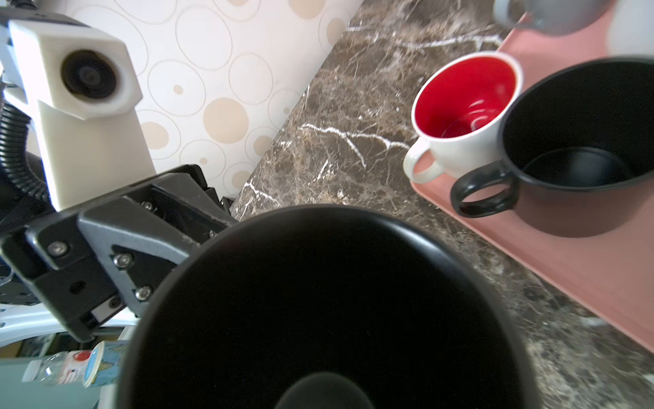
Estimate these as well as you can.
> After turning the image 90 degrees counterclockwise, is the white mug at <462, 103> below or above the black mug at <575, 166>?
Below.
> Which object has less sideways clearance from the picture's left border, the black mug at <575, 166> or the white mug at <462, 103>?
The white mug.
